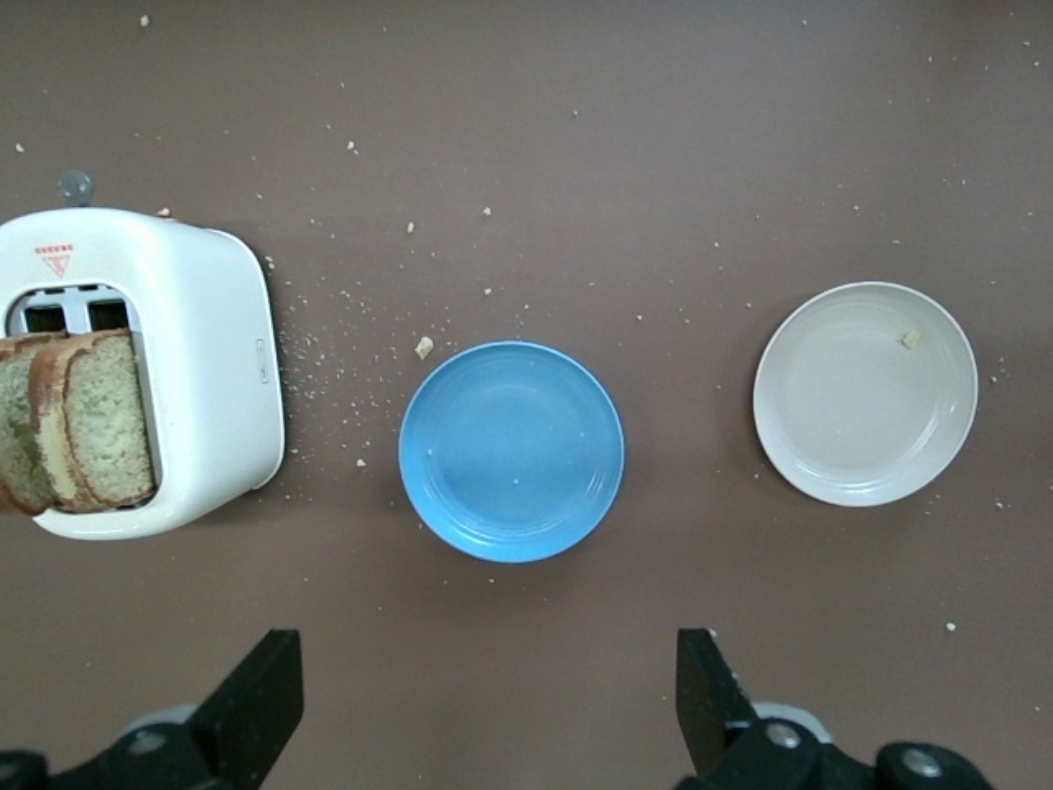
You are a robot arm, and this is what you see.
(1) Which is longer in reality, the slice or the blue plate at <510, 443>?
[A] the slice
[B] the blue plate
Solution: B
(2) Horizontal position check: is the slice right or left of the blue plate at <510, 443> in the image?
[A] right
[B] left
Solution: B
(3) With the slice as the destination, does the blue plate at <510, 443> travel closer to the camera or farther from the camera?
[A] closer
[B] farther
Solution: A
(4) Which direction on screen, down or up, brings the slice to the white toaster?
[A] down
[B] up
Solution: B
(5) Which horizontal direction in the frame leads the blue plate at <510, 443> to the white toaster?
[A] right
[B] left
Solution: B
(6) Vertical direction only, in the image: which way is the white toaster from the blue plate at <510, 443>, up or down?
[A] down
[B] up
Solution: B
